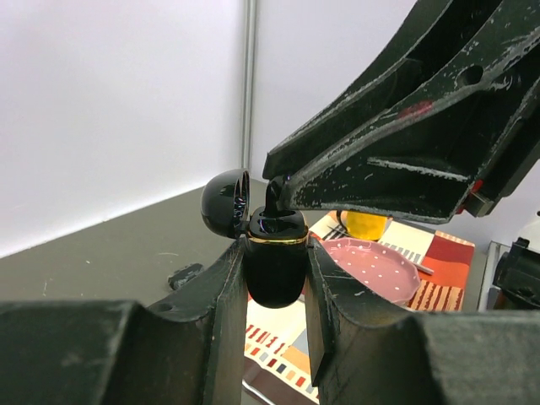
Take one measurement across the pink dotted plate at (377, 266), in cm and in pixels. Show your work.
Physical size ≈ 17.6 cm
Edges: (337, 239), (415, 291)
Size in the image = √((415 − 337)² + (291 − 239)²) = 94 px
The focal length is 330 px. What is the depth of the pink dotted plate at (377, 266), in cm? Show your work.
Depth = focal length × physical size ÷ size in the image = 330 × 17.6 ÷ 94 = 61.8 cm
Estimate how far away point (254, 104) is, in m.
1.020
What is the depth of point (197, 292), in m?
0.086
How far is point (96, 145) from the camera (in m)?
0.685
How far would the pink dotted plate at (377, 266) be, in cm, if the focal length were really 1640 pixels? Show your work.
Depth = focal length × physical size ÷ size in the image = 1640 × 17.6 ÷ 94 = 307.1 cm
